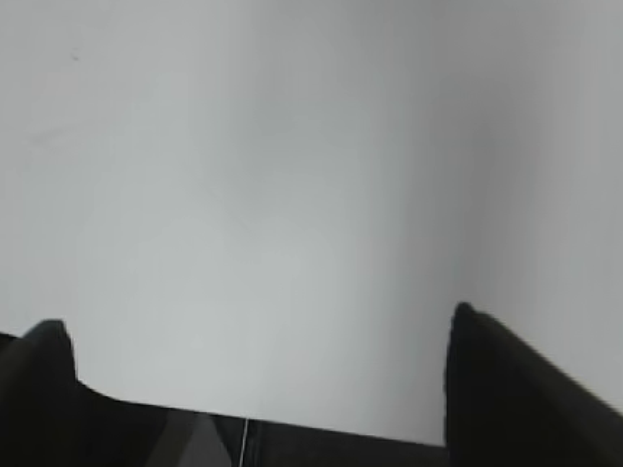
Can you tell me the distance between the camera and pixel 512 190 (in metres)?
0.338

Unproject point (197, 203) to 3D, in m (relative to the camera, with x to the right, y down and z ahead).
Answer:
(-0.054, -0.014, 0.335)

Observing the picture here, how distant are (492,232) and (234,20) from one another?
0.156 m

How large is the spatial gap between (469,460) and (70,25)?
0.944 ft

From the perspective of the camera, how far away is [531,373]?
0.097 m

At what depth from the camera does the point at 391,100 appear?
1.094 ft

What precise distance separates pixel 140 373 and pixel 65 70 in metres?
0.150

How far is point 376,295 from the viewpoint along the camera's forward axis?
34.0 cm

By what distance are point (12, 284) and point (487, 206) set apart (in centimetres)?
22.9

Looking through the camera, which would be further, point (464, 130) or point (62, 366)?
point (464, 130)

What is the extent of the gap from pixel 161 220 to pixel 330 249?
0.082m

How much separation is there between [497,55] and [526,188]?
63 mm

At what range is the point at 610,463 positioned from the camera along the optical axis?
0.257 ft

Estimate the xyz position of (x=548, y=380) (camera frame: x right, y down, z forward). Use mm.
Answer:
(30, 19, 95)

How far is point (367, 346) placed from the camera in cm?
34.2

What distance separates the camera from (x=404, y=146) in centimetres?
33.5

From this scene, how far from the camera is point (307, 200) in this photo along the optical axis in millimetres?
336

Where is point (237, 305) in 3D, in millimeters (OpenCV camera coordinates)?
(-35, 35, 339)

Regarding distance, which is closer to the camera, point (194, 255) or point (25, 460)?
point (25, 460)

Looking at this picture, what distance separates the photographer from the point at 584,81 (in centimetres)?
33.5
